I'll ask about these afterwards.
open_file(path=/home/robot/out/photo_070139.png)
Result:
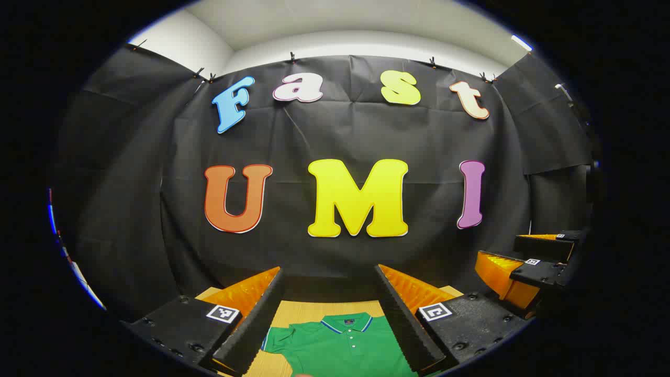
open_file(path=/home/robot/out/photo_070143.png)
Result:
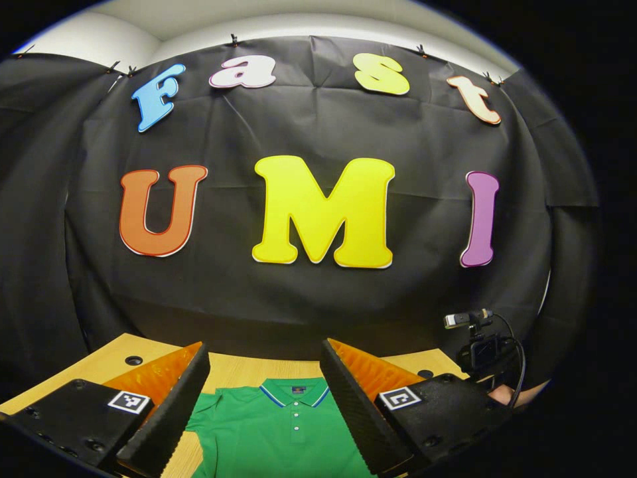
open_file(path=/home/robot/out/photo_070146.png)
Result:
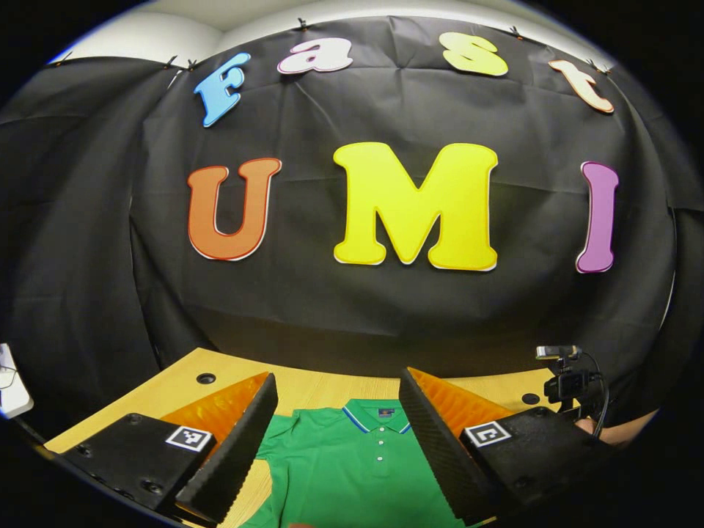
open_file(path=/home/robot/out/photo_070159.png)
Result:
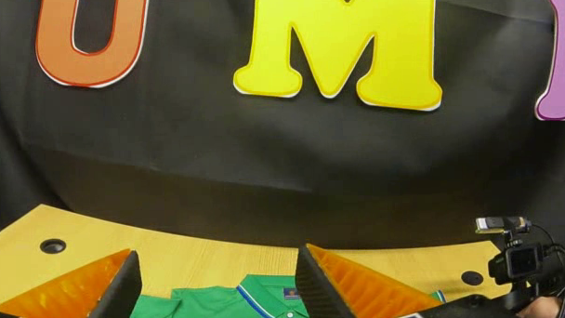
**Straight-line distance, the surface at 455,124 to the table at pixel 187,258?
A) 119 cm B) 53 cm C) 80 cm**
B)

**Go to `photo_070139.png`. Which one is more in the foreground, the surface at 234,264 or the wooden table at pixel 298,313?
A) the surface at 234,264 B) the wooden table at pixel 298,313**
B)

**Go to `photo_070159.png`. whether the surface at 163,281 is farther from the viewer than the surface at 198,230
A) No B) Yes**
A)

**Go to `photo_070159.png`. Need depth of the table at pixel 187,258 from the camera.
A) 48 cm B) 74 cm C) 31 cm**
A)

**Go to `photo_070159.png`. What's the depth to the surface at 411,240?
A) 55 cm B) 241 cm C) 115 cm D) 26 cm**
A)

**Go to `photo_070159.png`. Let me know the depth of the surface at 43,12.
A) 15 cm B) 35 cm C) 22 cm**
B)

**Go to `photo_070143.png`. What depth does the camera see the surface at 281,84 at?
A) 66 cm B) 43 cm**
B)

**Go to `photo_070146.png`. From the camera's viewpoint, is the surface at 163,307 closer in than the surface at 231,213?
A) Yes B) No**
B)

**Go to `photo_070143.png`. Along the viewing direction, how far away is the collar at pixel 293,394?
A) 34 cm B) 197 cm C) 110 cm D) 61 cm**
A)

